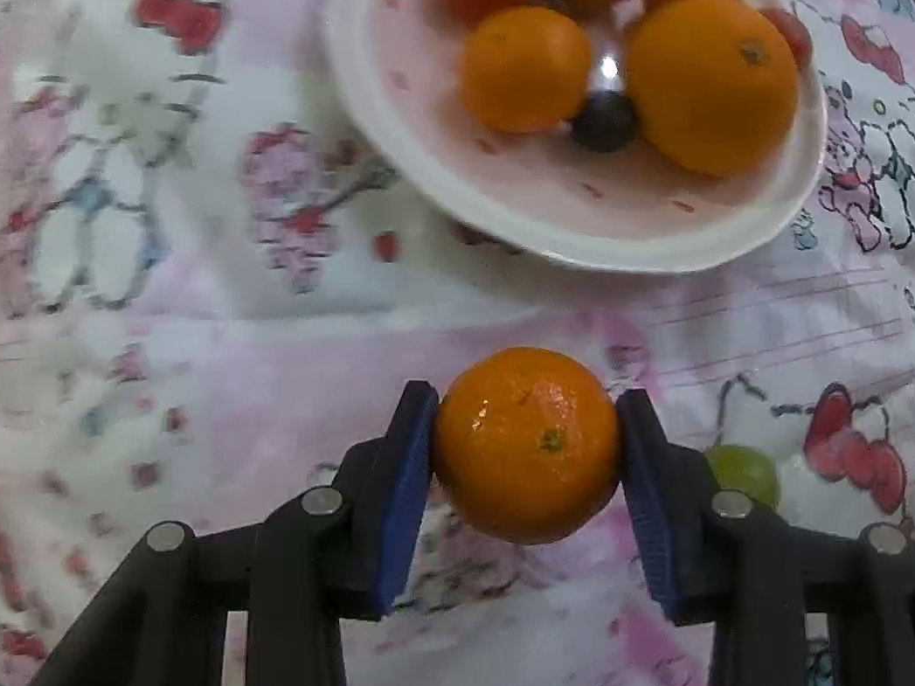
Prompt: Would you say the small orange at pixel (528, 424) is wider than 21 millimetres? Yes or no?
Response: Yes

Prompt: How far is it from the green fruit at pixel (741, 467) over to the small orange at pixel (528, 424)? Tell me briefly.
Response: roughly 89 millimetres

